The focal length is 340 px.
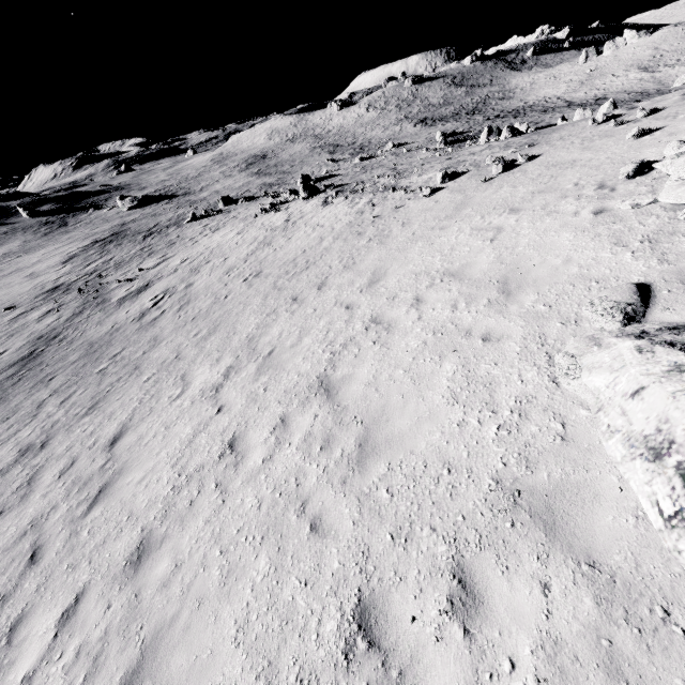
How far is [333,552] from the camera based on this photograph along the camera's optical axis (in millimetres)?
4410

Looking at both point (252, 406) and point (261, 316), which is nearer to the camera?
point (252, 406)

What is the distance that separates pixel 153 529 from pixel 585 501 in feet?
21.3

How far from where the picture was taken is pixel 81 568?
231 inches

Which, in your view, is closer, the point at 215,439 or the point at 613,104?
the point at 215,439

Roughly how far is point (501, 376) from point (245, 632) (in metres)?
4.86

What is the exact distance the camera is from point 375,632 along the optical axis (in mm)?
3604

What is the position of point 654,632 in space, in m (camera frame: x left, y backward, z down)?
(-2.52, -2.77, 2.34)

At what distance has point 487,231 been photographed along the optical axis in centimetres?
918

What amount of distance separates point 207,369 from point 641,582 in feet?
31.2

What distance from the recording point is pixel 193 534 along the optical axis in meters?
5.55

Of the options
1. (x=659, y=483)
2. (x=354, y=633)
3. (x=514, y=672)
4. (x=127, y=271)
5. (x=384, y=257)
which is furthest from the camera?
(x=127, y=271)

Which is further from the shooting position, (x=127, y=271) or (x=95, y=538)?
(x=127, y=271)

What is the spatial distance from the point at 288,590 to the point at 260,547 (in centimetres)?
80

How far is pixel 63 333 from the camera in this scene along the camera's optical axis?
1719 cm

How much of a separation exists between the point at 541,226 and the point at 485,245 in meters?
1.26

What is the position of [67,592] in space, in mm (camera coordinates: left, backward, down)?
(4481, -5590, 4079)

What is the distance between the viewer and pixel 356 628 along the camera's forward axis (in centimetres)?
369

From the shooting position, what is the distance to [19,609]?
223 inches

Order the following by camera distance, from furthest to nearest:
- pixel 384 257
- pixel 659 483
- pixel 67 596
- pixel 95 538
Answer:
pixel 384 257 > pixel 95 538 > pixel 67 596 > pixel 659 483

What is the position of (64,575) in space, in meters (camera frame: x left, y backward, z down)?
(4.78, -5.89, 4.01)

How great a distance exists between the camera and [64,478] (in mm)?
8039

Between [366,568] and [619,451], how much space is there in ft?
10.3
